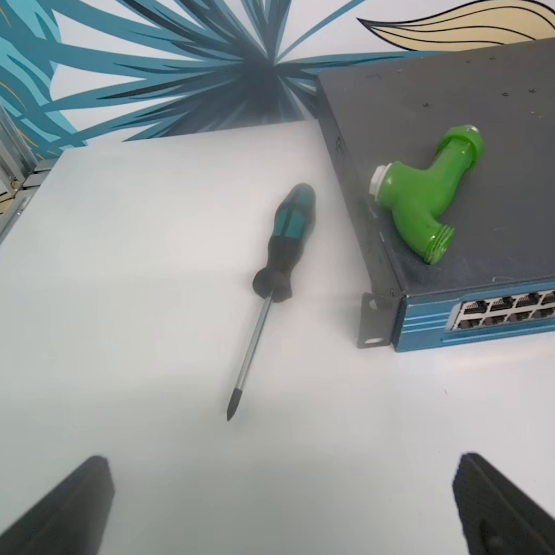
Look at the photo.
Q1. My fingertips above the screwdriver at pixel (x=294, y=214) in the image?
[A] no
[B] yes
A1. A

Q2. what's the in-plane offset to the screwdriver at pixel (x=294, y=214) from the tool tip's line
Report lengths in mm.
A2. 9mm to the right, then 6mm up

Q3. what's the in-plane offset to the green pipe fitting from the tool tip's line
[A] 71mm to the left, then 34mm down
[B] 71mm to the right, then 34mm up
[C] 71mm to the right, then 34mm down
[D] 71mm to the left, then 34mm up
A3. B

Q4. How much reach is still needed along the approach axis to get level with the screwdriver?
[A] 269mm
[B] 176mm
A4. B

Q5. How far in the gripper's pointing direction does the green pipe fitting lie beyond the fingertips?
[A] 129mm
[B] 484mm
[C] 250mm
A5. A

